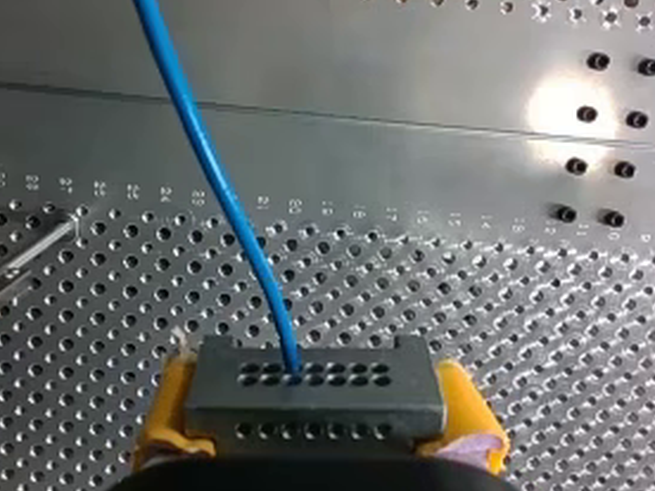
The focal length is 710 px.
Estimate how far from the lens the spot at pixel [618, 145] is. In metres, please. 0.440
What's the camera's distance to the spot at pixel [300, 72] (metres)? 0.421
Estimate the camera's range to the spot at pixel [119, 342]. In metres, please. 0.460
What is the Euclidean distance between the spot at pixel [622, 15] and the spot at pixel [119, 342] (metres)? 0.362
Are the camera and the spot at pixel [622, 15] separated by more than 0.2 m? yes
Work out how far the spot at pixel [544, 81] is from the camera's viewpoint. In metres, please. 0.428
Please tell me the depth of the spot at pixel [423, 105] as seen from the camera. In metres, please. 0.429
